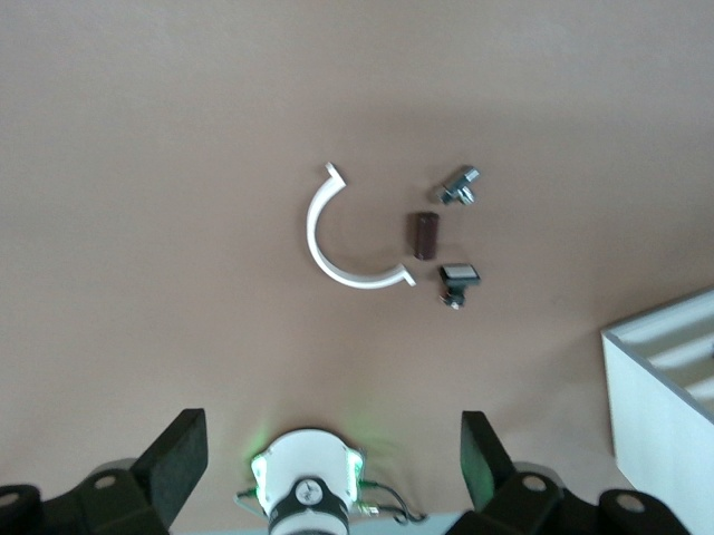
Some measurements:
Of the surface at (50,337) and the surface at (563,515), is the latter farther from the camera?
No

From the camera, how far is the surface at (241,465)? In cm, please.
Around 74.2 cm

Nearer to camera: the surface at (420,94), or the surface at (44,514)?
The surface at (44,514)

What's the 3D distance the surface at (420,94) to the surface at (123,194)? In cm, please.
Around 37.9 cm

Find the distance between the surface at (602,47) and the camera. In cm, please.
Around 52.1 cm

